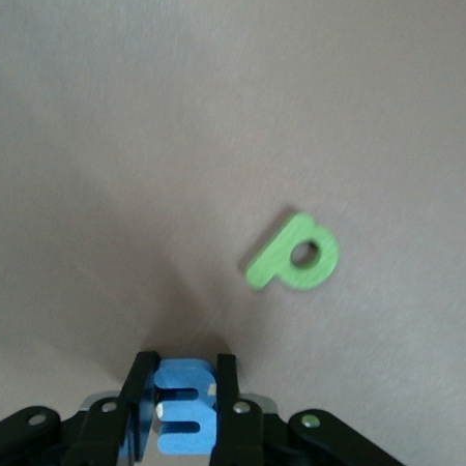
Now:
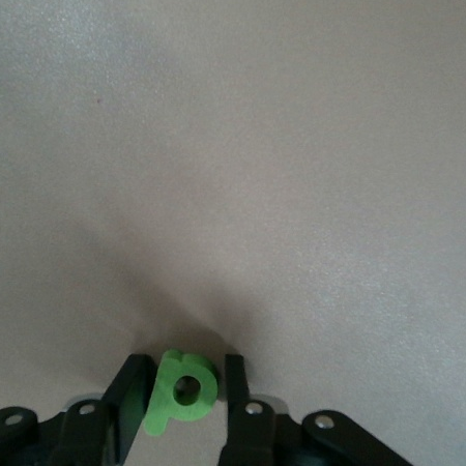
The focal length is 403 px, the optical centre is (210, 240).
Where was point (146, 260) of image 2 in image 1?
[298, 112]
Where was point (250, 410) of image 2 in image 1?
on the gripper
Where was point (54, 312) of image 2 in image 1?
[191, 149]
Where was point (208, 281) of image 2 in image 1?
[355, 147]
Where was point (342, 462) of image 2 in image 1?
on the gripper
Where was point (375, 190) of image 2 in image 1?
out of view
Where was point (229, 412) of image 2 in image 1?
on the gripper
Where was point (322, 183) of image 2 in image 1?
out of view
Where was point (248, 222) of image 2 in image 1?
[409, 92]
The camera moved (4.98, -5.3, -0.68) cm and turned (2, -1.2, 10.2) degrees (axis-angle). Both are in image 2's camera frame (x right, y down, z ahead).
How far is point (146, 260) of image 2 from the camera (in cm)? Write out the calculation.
Match in image 1: (298, 112)
Lens distortion: small
Corrected for the turn = (298, 112) rotated by (-2, 1.2, -10.2) degrees = (283, 113)
Shift in y = 113 - 260 = -147 px
Pixels from centre = 113 - 240 = -127 px
Depth = (focal length * move down - pixels from centre * move ahead) / shift = (403 * (-5.3) - (-127) * (-0.68)) / (-147) = (-2135.9 - 86.36) / (-147) = -2222.26 / (-147) = 15.1 cm
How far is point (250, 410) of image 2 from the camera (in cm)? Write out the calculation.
Match in image 1: it moves with the camera, so can't triangulate
Estimated depth ≈ 11.7 cm
